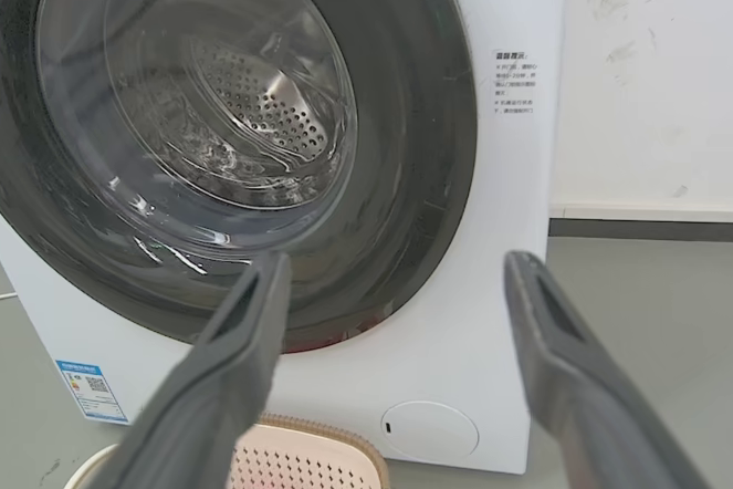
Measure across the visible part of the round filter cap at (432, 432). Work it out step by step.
Real span ≈ 11.1 cm
Edges: (384, 426), (478, 438)
Apparent span = √((478 − 384)² + (438 − 426)²) = 95 px
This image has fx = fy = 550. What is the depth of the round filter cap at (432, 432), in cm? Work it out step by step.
Distance = focal length × real span ÷ apparent span = 550 × 11.1 ÷ 95 = 64.3 cm
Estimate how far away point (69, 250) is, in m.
0.554
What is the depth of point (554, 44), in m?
0.390
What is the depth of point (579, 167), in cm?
104.5
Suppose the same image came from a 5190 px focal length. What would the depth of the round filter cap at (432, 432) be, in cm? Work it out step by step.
Distance = focal length × real span ÷ apparent span = 5190 × 11.1 ÷ 95 = 606.4 cm
